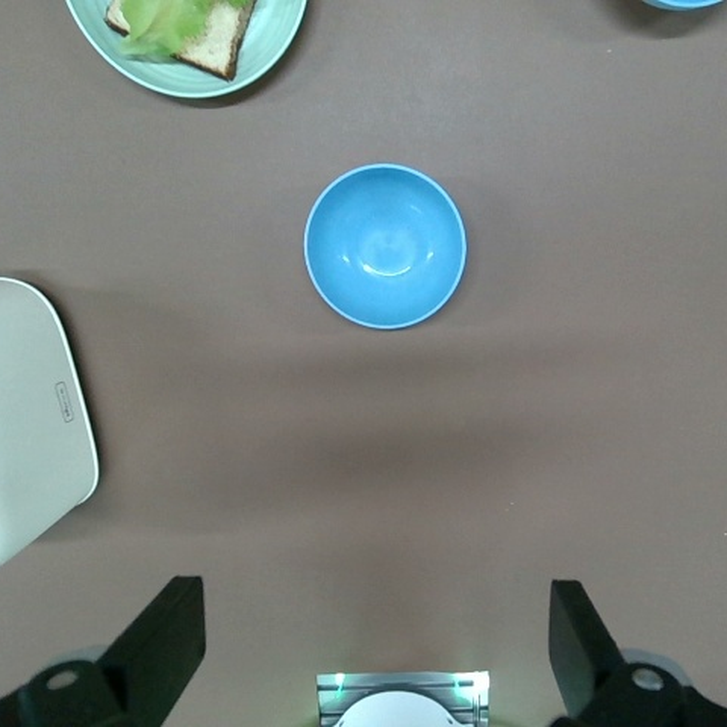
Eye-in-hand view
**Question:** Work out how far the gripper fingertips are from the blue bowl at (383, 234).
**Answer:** 405 mm

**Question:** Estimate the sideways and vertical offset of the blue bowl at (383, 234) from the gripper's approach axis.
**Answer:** left 20 mm, up 152 mm

